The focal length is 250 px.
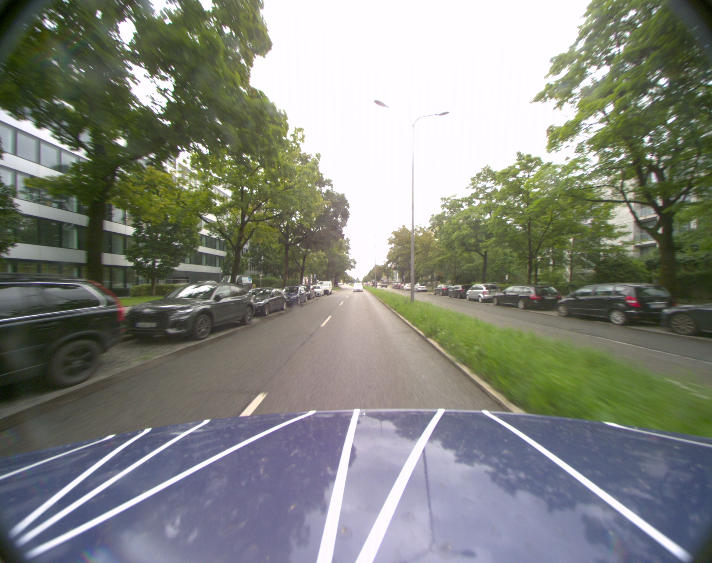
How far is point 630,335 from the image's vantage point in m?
8.24

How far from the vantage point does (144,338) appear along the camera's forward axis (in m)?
6.43

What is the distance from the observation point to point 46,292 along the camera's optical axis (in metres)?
3.83

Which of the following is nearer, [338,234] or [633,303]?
[633,303]

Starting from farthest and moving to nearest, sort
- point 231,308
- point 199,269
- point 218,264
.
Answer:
point 218,264, point 199,269, point 231,308

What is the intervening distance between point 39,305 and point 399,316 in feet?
32.2

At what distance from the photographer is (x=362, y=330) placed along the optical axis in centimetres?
874

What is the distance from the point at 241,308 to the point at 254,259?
4798 cm

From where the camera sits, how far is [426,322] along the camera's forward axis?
765 cm

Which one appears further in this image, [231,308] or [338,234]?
[338,234]

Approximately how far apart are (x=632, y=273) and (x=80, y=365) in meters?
32.9

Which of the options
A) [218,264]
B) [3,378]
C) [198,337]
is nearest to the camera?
[3,378]

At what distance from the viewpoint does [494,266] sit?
140ft

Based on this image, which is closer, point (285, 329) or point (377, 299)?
point (285, 329)

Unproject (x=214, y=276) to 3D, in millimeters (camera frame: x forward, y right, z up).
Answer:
(46180, -26328, 1382)

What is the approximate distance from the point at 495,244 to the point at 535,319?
10680 mm

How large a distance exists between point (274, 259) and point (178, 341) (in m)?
48.3

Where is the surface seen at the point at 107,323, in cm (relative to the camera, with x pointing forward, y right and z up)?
(448, -447, -69)

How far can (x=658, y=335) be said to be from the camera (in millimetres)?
8142

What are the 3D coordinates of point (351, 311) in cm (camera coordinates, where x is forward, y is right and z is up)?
(1453, -35, -156)

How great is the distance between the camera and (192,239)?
26977 mm

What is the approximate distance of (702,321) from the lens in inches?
281

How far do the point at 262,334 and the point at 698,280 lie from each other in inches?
944
